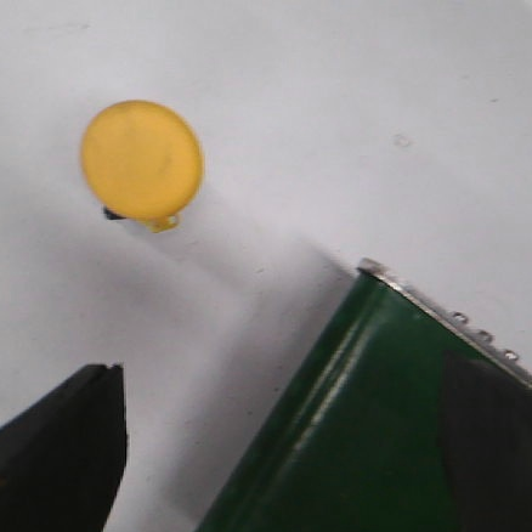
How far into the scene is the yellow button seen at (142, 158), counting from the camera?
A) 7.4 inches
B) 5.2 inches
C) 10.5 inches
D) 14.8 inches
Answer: A)
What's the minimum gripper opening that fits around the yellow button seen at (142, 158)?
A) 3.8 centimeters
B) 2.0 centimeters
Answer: A)
